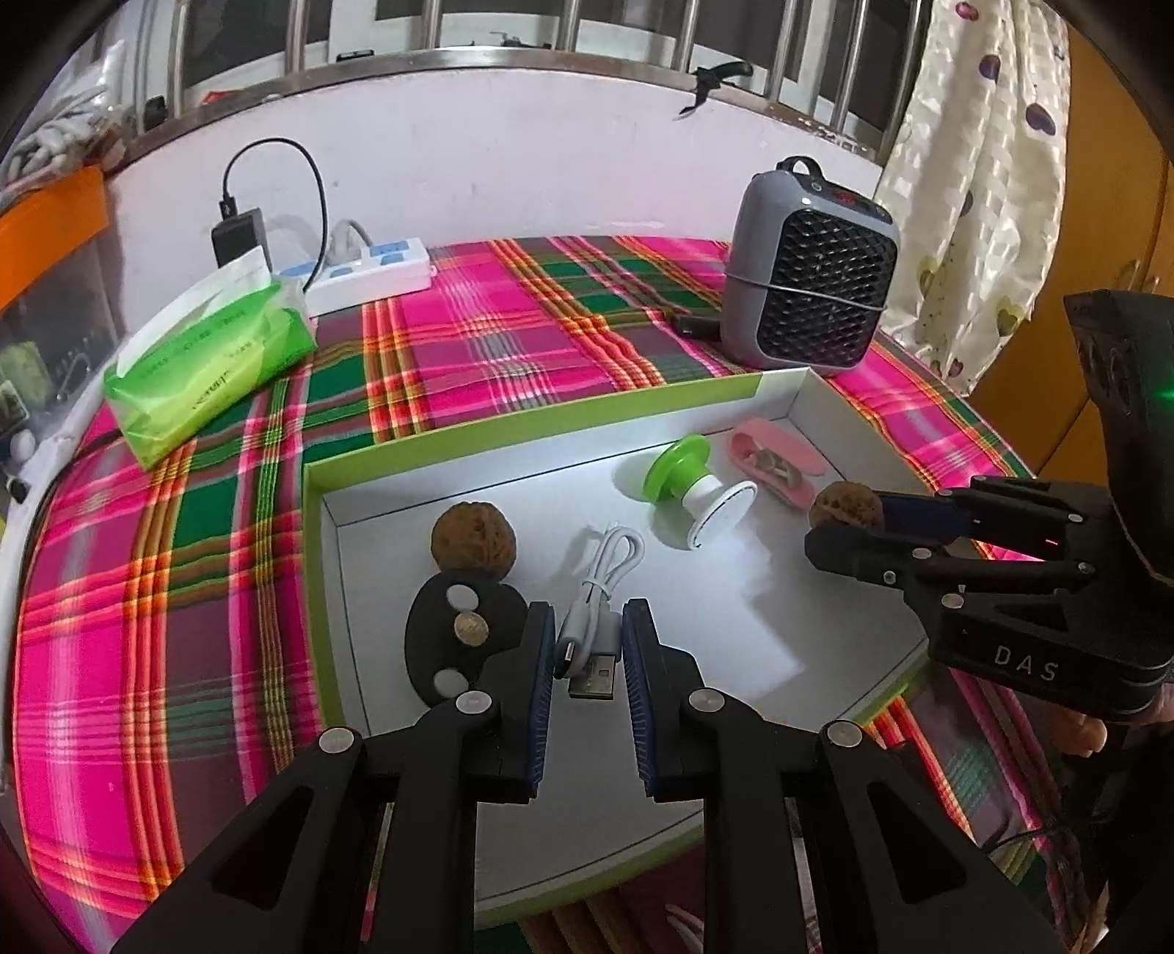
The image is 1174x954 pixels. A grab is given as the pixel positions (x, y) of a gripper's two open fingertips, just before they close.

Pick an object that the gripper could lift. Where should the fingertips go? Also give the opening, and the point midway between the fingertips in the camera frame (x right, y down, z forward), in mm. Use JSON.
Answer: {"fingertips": [[622, 552], [737, 478]], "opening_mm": 68, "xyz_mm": [40, 5, 175]}

